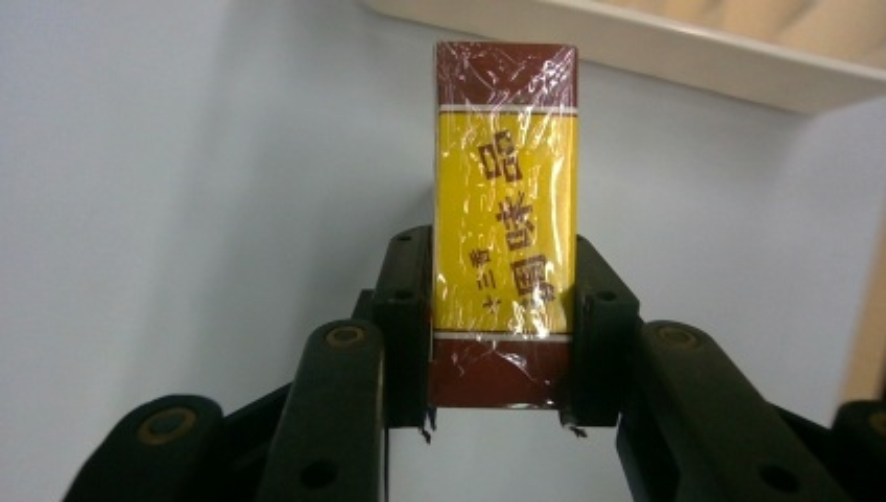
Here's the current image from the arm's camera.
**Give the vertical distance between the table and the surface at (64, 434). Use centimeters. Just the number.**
0.0

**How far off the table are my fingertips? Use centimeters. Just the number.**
8.2

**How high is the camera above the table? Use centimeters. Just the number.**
19.5

